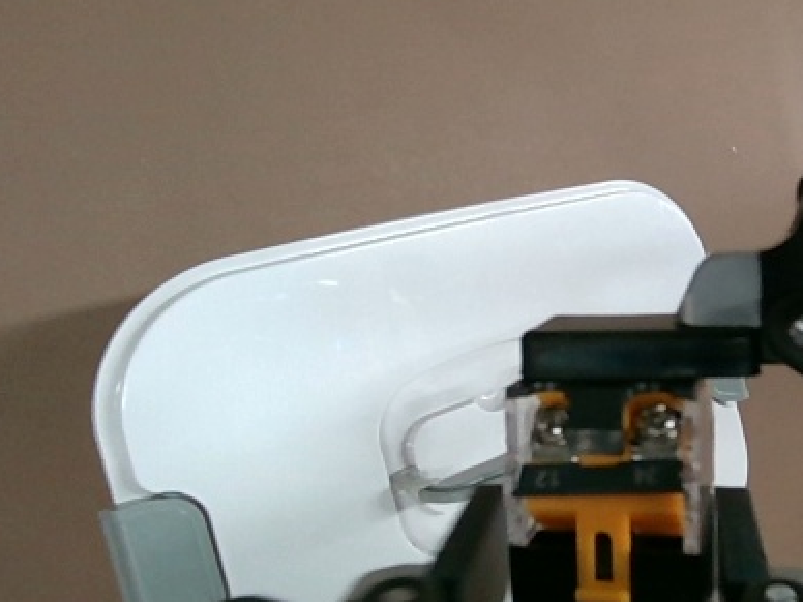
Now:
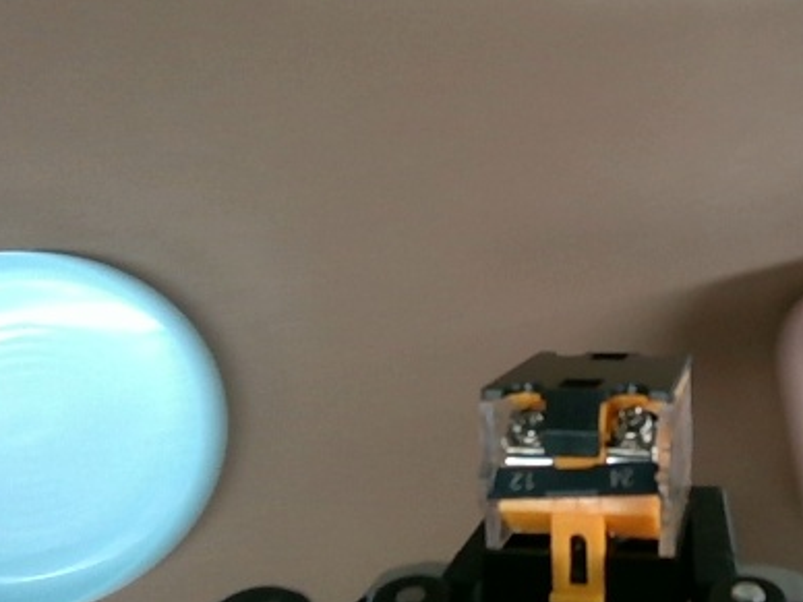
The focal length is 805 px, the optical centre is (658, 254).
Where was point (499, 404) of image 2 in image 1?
moved
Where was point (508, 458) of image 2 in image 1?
moved
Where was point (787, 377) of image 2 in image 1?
hidden
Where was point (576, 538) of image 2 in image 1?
moved
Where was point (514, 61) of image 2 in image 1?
out of view
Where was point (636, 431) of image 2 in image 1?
moved
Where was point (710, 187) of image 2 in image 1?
[26, 205]
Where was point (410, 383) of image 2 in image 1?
out of view
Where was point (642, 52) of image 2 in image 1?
out of view
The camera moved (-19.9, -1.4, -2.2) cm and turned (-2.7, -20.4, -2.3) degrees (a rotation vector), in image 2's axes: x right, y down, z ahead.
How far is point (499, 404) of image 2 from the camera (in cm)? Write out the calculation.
Same point in image 1: it moved, so can't triangulate
Depth ≈ 12.4 cm
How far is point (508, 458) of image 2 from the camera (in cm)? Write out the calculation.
Same point in image 1: it moved, so can't triangulate
Depth ≈ 12.1 cm
